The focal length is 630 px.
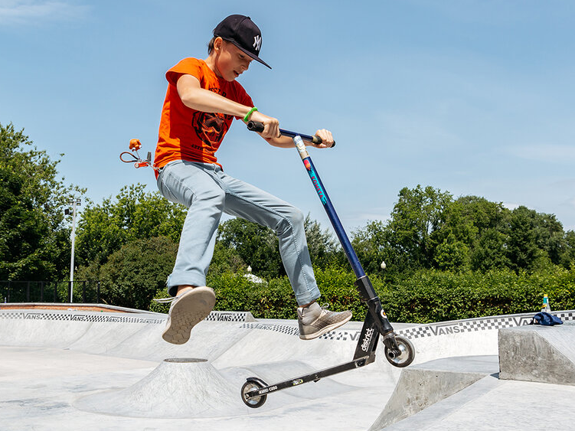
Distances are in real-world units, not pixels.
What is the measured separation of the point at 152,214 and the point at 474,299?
40.8 m

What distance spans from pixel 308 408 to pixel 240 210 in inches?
337

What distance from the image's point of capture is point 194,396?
11414 mm

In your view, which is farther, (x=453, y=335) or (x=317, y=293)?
(x=453, y=335)

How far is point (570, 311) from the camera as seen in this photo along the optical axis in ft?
67.7

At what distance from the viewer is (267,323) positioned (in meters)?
21.8

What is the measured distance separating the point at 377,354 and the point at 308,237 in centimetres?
2776

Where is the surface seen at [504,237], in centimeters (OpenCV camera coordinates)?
(2460, 252, 7046)

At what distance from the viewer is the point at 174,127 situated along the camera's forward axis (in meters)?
3.89

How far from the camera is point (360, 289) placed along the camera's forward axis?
3683 millimetres

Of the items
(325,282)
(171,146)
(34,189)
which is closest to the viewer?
(171,146)

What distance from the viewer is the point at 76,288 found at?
43429mm

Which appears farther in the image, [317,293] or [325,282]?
[325,282]

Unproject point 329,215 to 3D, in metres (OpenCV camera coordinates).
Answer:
(0.25, 0.00, 3.75)

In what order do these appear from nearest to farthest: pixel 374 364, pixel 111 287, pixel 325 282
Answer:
pixel 374 364
pixel 325 282
pixel 111 287

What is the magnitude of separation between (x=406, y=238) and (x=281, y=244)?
62.1 meters

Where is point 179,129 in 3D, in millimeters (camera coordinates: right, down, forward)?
(-665, -529, 3890)

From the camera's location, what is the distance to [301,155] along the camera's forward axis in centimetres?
392

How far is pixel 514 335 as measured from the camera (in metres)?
7.56

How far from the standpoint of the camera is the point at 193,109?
370 cm

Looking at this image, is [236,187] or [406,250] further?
[406,250]

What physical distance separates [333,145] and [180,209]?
5882 cm

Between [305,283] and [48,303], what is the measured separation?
35.0 metres
